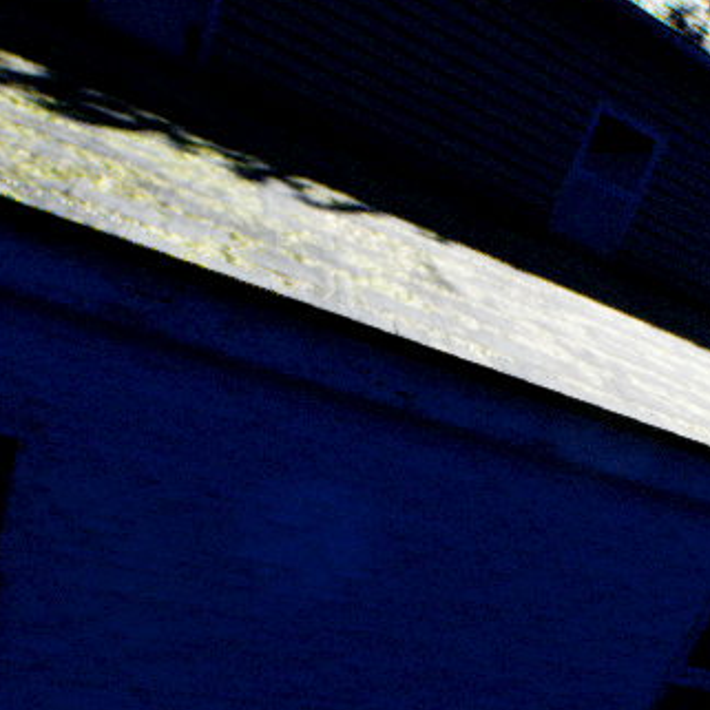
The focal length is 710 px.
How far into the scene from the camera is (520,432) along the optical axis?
12.0ft

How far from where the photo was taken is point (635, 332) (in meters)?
5.70

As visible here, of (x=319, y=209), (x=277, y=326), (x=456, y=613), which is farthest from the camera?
(x=319, y=209)

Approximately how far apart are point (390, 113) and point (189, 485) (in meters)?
5.72

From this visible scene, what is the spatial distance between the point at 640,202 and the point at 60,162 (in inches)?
281

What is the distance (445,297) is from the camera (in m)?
4.25

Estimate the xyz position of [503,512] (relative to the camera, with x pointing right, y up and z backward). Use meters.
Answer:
(0.84, -0.89, -3.83)

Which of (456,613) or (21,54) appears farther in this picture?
(21,54)

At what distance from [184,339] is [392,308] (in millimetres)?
1000

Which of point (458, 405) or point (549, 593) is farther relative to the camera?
point (549, 593)

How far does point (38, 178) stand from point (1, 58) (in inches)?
78.9

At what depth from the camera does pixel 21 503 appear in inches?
135

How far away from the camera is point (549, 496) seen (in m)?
3.85

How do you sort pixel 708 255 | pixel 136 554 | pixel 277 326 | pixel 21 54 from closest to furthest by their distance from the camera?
pixel 277 326
pixel 136 554
pixel 21 54
pixel 708 255

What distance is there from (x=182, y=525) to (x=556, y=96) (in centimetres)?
682

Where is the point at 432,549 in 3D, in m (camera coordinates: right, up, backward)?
(0.44, -1.09, -3.82)

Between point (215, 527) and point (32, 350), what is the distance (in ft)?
3.65

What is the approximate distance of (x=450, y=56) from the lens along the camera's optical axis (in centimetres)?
810

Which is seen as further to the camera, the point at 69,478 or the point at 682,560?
the point at 682,560

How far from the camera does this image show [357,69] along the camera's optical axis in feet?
26.3

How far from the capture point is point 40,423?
132 inches

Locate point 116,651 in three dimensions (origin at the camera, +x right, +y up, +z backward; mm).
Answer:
(-1209, -1537, -3681)

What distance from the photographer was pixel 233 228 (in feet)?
12.4
